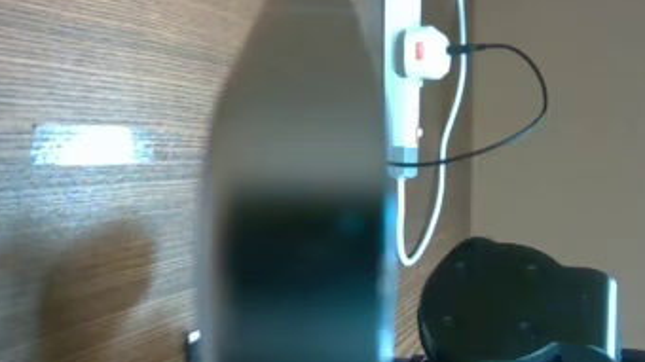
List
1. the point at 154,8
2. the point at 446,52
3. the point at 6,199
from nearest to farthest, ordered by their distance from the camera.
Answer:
the point at 6,199
the point at 154,8
the point at 446,52

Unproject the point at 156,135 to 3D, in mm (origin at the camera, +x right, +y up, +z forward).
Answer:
(-89, 24, 327)

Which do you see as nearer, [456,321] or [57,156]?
[456,321]

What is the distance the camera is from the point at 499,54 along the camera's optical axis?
97.7 centimetres

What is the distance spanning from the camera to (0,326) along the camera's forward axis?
24.2 centimetres

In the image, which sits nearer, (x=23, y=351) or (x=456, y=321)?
(x=456, y=321)

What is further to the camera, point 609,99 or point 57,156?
point 609,99

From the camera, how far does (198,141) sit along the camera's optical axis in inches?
14.17

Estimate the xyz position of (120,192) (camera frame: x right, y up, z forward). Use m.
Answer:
(-0.100, -0.006, 0.303)

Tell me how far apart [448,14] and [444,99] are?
118 millimetres

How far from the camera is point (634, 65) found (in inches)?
35.28

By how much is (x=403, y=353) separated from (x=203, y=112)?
45.3 centimetres

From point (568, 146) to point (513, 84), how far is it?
127 millimetres

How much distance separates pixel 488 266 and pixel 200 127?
193mm

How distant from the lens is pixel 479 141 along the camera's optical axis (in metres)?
0.99

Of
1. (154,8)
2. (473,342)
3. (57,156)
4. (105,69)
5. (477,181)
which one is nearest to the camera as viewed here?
(473,342)

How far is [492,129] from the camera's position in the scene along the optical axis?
0.98 m

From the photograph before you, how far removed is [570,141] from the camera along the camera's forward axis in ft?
3.07

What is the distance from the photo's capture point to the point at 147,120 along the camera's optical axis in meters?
0.32

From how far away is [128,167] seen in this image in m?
0.31

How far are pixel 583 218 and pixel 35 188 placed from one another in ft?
2.79

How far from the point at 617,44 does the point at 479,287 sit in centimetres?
79.7

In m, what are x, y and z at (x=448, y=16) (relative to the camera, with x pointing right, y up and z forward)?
(0.171, 0.224, 0.857)
